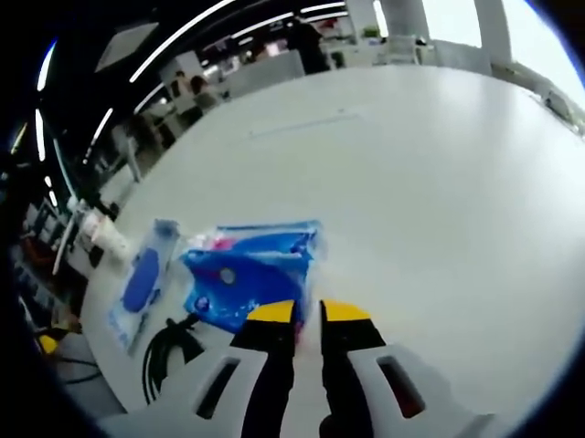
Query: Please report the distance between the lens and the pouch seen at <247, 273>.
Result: The pouch seen at <247, 273> sits about 15.0cm away.
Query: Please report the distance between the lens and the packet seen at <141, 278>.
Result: The packet seen at <141, 278> sits about 19.4cm away.
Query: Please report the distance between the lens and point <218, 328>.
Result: Point <218, 328> sits about 14.0cm away.
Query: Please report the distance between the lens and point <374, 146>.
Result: Point <374, 146> sits about 23.9cm away.
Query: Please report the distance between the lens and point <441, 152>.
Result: Point <441, 152> sits about 19.6cm away.
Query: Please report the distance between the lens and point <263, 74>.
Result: Point <263, 74> sits about 83.3cm away.
